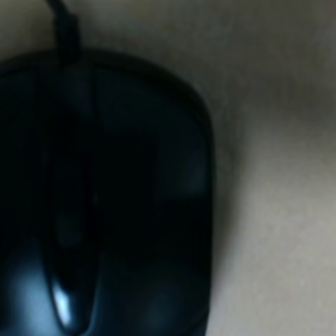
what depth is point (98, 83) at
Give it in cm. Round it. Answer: roughly 10 centimetres
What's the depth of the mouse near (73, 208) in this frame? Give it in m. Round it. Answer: roughly 0.11 metres
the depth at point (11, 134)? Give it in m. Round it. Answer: roughly 0.10 metres
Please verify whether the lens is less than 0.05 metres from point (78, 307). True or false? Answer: false
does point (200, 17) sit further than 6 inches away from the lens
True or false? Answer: false
